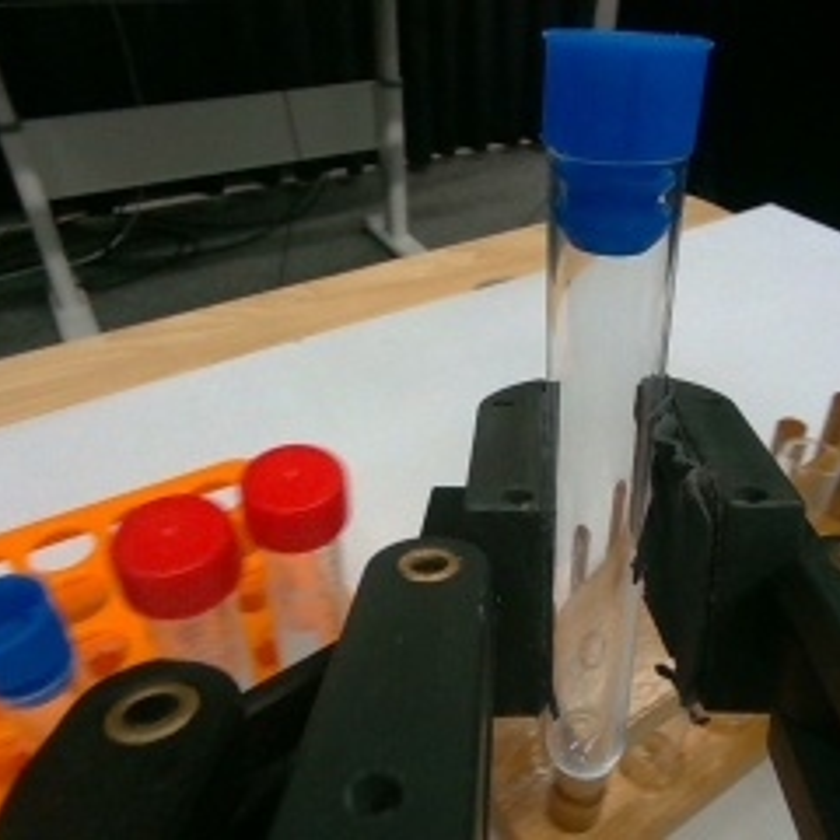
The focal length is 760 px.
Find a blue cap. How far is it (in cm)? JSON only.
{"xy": [5, 638], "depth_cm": 12.0}
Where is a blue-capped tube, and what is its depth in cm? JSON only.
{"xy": [624, 78], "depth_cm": 5.9}
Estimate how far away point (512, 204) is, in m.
2.15
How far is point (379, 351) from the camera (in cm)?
40.9
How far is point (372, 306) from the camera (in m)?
0.49
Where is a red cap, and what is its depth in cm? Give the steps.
Position in the image: (176, 547)
Opposite edges: (176, 498), (176, 617)
Apparent size = 617 − 498 = 119 px
Real size ≈ 2.1 cm
Depth = focal length × real size ÷ apparent size = 760 × 2.1 ÷ 119 = 13.4 cm
